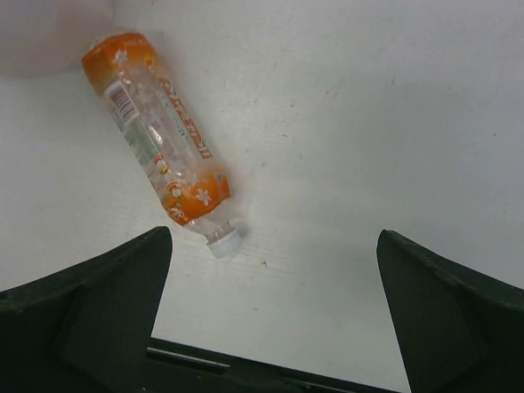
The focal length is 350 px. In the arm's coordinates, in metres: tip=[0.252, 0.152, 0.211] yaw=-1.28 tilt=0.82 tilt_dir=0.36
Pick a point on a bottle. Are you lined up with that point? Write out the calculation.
Bottle: at (158, 143)
Going straight down, the gripper lands at: (291, 198)
Gap right in the picture ≈ -0.111 m
Gap up in the picture ≈ 0.051 m
Picture right, in the arm's axes = (cos(yaw), sin(yaw)) = (cos(-1.28), sin(-1.28)) = (0.287, -0.958)
Picture up, in the arm's axes = (-sin(yaw), cos(yaw)) = (0.958, 0.287)
Move = gap right * picture right + gap up * picture up = -0.111 * (0.287, -0.958) + 0.051 * (0.958, 0.287) = (0.017, 0.121) m
Goal = tip + move = (0.252, 0.152) + (0.017, 0.121) = (0.269, 0.273) m
Length of the move = sqrt(0.017^2 + 0.121^2) = 0.122 m
Lined up (within 0.02 m)? 0.122 >= 0.02, so no
